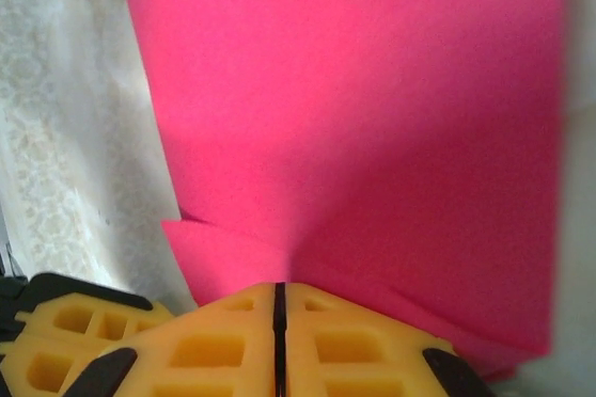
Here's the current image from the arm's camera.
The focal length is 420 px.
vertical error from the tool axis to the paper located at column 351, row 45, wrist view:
6 cm up
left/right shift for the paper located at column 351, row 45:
1 cm to the right
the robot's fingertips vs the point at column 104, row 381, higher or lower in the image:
higher
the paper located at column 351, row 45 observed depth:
7 cm
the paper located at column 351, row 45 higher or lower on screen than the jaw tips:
higher
